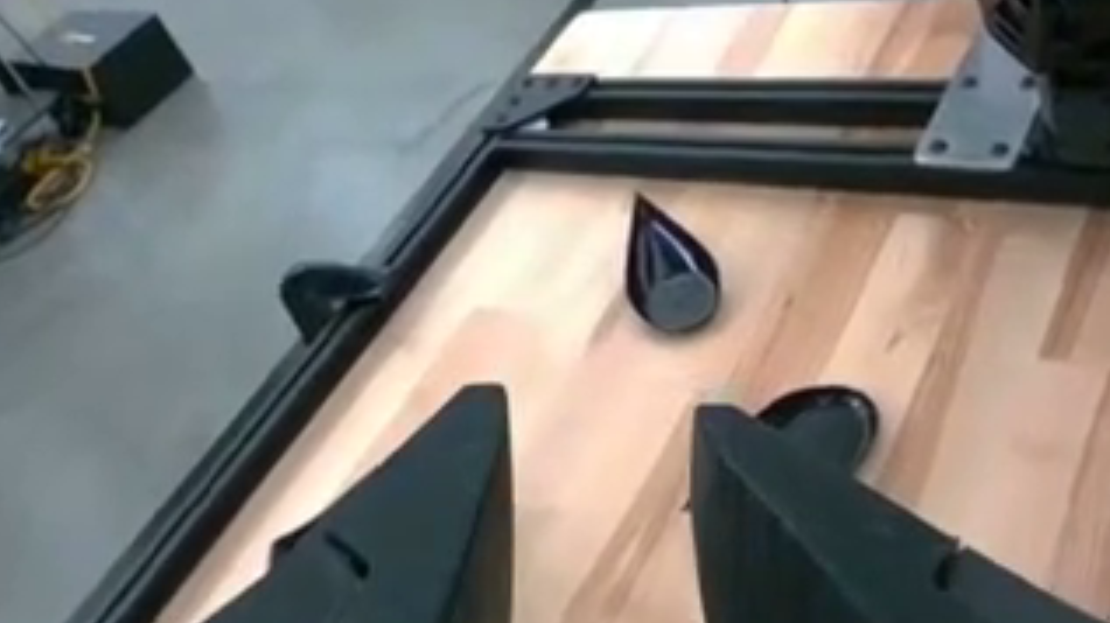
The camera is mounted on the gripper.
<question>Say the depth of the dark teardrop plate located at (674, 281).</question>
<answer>approximately 59.7 centimeters</answer>
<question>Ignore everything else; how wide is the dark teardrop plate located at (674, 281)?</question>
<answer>approximately 4.7 centimeters</answer>
